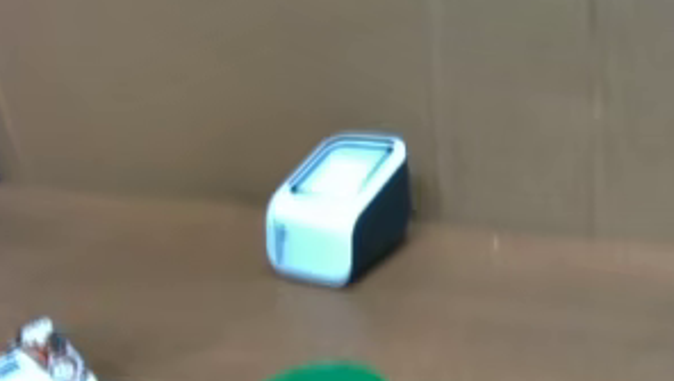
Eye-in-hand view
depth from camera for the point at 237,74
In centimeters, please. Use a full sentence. In camera coordinates, the point at 237,74 has a depth of 78.7 centimeters.
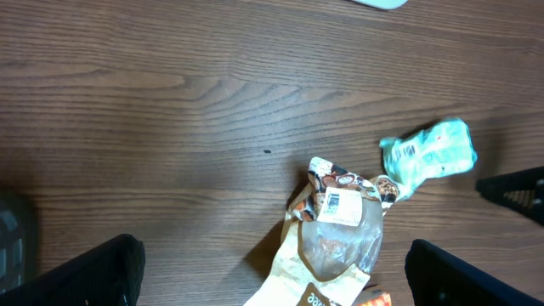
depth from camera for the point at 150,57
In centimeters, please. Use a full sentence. In camera coordinates, the point at 150,57 has a depth of 28.9 centimeters.
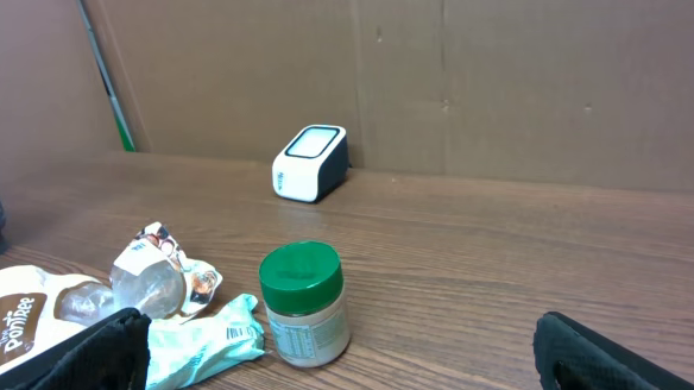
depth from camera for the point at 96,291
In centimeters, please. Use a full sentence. In camera coordinates, the point at 96,291 has a depth of 39.5 centimeters.
